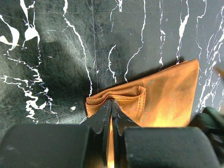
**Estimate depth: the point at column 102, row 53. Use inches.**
The depth is 5.2 inches.

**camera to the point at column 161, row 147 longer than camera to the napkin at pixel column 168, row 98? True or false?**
false

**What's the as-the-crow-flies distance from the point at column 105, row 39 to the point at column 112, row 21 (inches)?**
I get 0.7 inches.

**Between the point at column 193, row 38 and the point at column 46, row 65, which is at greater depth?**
That's the point at column 193, row 38.

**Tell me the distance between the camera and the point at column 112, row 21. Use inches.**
Somewhere near 4.9 inches.

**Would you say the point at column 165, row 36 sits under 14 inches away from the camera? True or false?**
true

